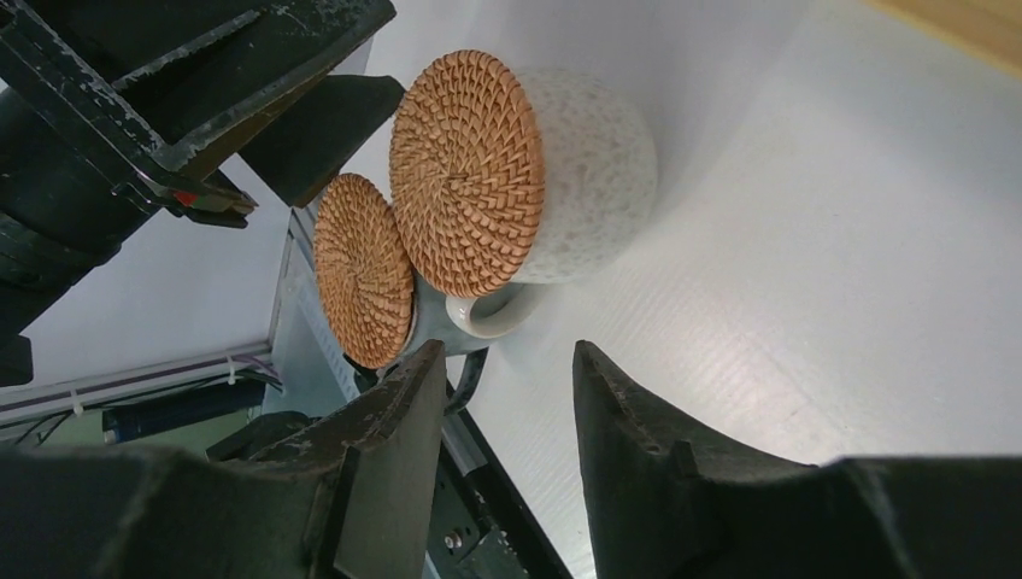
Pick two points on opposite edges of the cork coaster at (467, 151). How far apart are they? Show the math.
Actual span ≈ 9.4 cm
Edges: (452, 53), (482, 295)
Span in pixels = sqrt((482 - 452)^2 + (295 - 53)^2) = 244 px
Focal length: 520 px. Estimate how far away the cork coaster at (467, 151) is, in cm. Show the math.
Distance = focal length * actual span / span in pixels = 520 * 9.4 / 244 = 20.0 cm
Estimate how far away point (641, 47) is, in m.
0.240
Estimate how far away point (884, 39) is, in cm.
17.3
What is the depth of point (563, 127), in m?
0.188
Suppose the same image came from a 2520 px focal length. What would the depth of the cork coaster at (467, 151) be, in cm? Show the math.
Distance = focal length * actual span / span in pixels = 2520 * 9.4 / 244 = 97.1 cm
